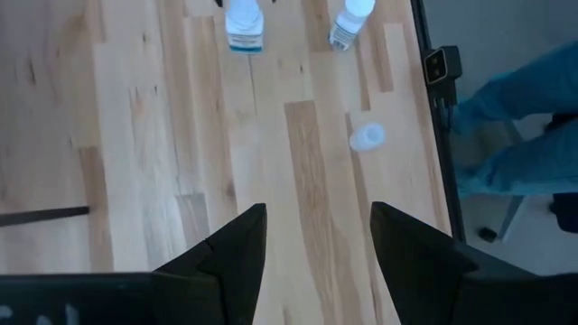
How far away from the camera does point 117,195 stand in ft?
1.323

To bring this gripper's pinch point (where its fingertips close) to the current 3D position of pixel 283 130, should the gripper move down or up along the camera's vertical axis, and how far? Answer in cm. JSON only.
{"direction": "up", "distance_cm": 7.2}

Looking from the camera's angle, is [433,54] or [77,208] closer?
[77,208]

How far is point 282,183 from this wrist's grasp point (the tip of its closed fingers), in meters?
0.323

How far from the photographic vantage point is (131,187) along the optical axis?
0.406 meters

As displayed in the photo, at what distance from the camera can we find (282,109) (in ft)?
1.444

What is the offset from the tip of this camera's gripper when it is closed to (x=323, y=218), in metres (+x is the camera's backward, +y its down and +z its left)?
(-0.327, 0.060, -0.037)

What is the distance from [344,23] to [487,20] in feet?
4.621

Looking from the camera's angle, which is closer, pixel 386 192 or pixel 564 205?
pixel 386 192

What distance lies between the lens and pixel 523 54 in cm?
139.4

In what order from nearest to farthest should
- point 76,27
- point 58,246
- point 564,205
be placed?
point 58,246 → point 76,27 → point 564,205

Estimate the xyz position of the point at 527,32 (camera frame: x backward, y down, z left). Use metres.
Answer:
(-1.407, -0.647, -1.147)

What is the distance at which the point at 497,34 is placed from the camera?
1.386 meters

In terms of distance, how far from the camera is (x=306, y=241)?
0.431m

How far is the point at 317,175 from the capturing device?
439mm

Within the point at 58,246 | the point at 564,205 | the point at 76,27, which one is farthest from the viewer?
the point at 564,205

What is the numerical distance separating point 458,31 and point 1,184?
1.664 meters

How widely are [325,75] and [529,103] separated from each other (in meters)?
0.876

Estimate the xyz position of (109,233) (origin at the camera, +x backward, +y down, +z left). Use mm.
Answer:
(-398, 93, 250)

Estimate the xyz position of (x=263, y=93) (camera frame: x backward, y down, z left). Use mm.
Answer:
(-439, -109, 43)

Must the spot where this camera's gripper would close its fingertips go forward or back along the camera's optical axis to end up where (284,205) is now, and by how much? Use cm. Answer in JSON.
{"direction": "forward", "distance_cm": 32.1}

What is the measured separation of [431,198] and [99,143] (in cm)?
49.8

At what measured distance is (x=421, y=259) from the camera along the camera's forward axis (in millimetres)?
72

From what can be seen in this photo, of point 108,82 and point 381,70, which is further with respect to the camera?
point 381,70

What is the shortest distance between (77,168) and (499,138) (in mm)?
1565

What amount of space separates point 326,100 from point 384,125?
0.099 meters

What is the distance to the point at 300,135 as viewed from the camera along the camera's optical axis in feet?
1.445
